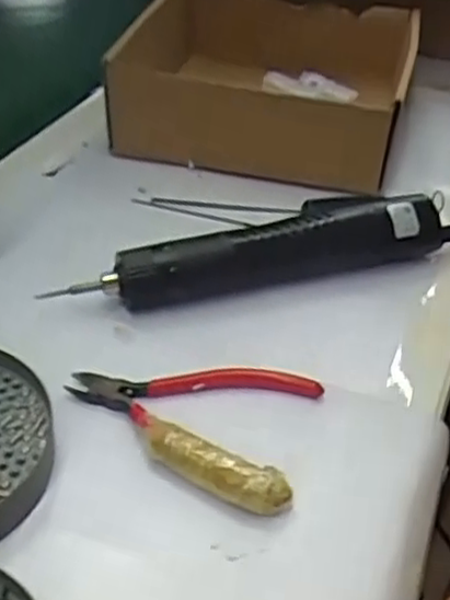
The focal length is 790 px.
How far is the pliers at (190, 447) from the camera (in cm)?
37.2
